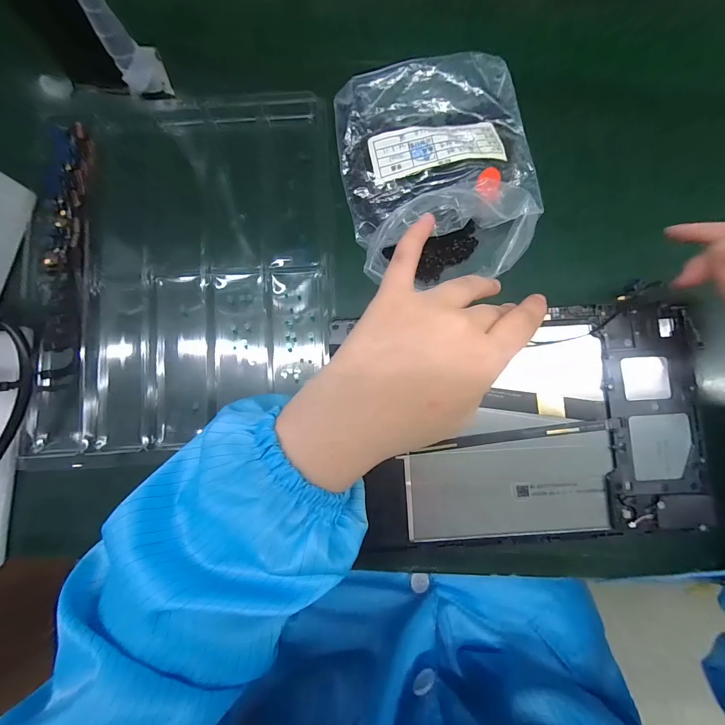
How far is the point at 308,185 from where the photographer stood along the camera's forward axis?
0.816ft

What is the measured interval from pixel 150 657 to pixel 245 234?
254mm

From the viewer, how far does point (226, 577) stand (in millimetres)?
151

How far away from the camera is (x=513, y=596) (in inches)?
13.09

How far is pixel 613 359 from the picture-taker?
0.703 feet

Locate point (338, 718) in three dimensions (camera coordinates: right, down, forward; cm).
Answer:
(-1.7, 25.4, 23.3)

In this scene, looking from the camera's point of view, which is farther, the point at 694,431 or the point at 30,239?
the point at 30,239

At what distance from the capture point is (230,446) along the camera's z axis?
0.150 meters

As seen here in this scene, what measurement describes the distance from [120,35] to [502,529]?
410 mm

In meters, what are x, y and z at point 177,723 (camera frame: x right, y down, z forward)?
(-0.087, 0.169, 0.152)

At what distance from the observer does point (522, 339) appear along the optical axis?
0.163 m

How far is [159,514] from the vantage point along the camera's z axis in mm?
159

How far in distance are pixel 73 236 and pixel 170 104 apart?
0.127 meters

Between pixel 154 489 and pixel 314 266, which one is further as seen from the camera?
pixel 314 266

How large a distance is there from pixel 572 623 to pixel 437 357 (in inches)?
14.27

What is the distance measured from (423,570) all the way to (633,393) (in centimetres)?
18.4

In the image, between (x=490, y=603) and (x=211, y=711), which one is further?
(x=490, y=603)

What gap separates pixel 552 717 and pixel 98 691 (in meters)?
0.260

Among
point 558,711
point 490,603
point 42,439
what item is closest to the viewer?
point 558,711

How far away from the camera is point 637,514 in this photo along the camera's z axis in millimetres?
205

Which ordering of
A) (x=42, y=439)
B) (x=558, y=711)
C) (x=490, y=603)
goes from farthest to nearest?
(x=490, y=603)
(x=42, y=439)
(x=558, y=711)

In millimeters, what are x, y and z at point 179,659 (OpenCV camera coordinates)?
(-93, 151, 166)

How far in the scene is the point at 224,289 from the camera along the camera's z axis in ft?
0.788
